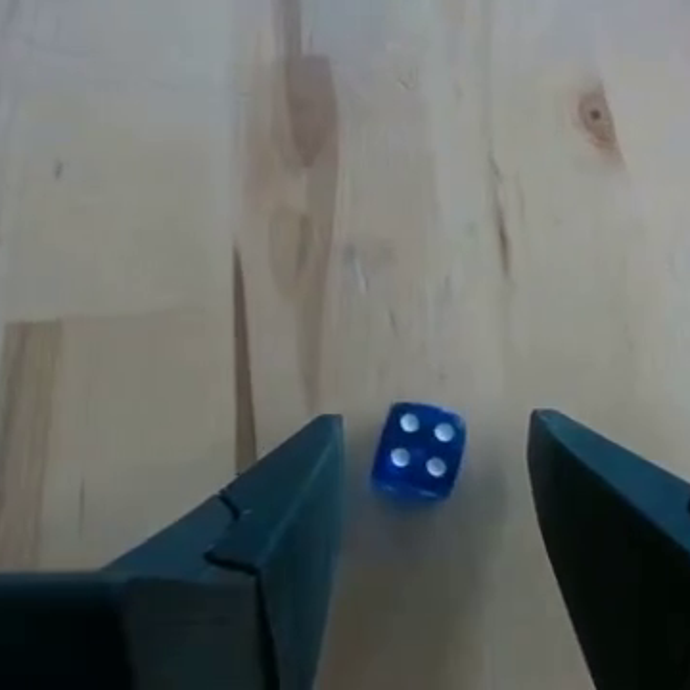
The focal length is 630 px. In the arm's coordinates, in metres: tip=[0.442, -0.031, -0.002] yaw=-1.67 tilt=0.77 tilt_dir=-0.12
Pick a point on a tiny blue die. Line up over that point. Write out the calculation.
Tiny blue die: pixel (416, 453)
Going straight down, the gripper lands at: (450, 448)
Gap right in the image ≈ -0.006 m
Gap up in the image ≈ -0.003 m
Image right, in the arm's axes = (cos(yaw), sin(yaw)) = (cos(-1.67), sin(-1.67)) = (-0.099, -0.995)
Image up, in the arm's axes = (-sin(yaw), cos(yaw)) = (0.995, -0.099)
Move = gap right * image right + gap up * image up = -0.006 * (-0.099, -0.995) + (-0.003) * (0.995, -0.099) = (-0.002, 0.006) m
New position = tip + move = (0.442, -0.031) + (-0.002, 0.006) = (0.440, -0.025) m
Length of the move = sqrt((-0.002)^2 + 0.006^2) = 0.006 m
Already lined up (within 0.02 m)? 0.006 < 0.02, so yes
